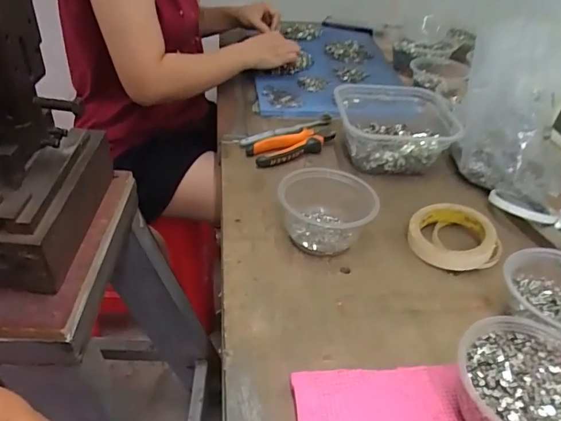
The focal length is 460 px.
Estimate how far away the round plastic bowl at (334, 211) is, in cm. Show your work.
Edges: (279, 203), (380, 203)
Actual size across the line of sight ≈ 12.1 cm
Size in pixels = 380 − 279 = 101 px
Depth = focal length × actual size ÷ size in pixels = 460 × 12.1 ÷ 101 = 55.1 cm
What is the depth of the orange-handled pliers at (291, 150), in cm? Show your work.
Edges: (247, 155), (335, 133)
Actual size across the line of sight ≈ 14.2 cm
Size in pixels = √((335 − 247)² + (155 − 133)²) = 91 px
Depth = focal length × actual size ÷ size in pixels = 460 × 14.2 ÷ 91 = 71.8 cm
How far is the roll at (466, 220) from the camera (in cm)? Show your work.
Edges: (407, 242), (500, 242)
Actual size across the line of sight ≈ 11.3 cm
Size in pixels = 500 − 407 = 93 px
Depth = focal length × actual size ÷ size in pixels = 460 × 11.3 ÷ 93 = 55.9 cm
